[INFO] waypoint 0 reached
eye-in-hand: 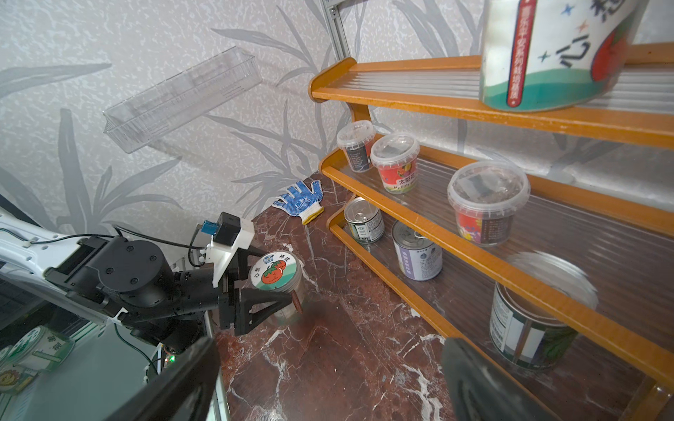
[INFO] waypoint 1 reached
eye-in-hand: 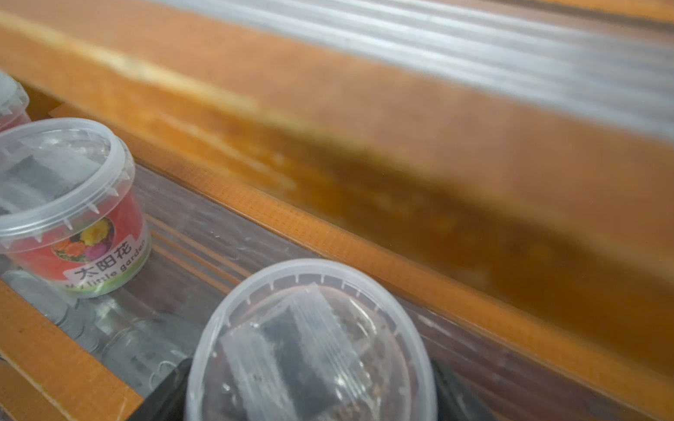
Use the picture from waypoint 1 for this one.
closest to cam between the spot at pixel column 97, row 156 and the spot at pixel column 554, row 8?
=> The spot at pixel column 554, row 8.
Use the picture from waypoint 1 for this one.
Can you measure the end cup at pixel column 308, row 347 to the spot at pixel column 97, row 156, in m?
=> 0.129 m.
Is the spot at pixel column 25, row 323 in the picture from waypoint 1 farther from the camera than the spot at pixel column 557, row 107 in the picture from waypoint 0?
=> No.
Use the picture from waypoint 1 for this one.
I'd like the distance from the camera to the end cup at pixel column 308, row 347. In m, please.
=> 0.089 m.
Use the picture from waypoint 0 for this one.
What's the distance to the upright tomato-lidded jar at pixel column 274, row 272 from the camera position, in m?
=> 0.380 m.
